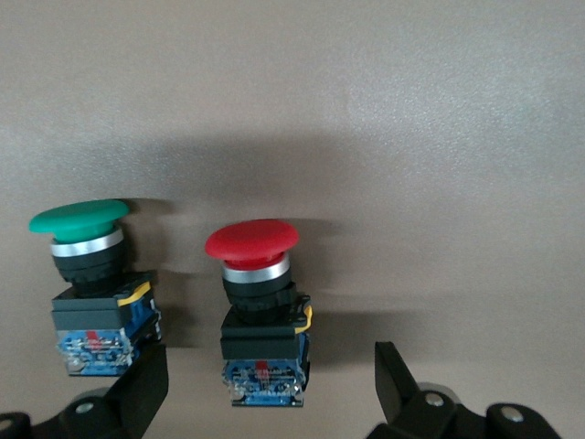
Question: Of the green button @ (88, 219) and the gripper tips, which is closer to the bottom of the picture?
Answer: the gripper tips

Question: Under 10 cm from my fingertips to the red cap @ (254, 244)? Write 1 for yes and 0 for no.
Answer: 1

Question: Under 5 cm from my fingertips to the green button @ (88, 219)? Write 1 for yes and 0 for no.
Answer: 0

